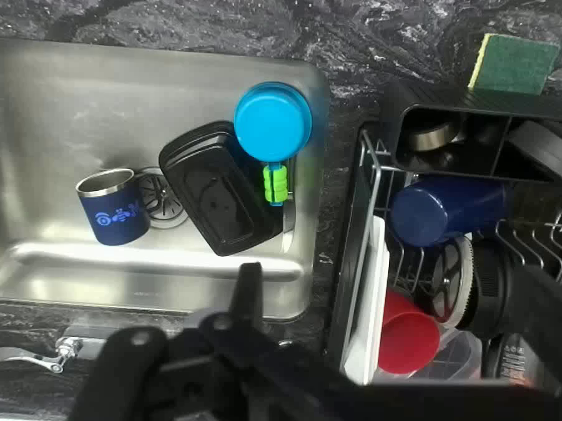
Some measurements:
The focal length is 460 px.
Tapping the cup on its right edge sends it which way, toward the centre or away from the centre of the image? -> away from the centre
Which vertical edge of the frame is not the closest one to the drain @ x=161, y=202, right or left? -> right
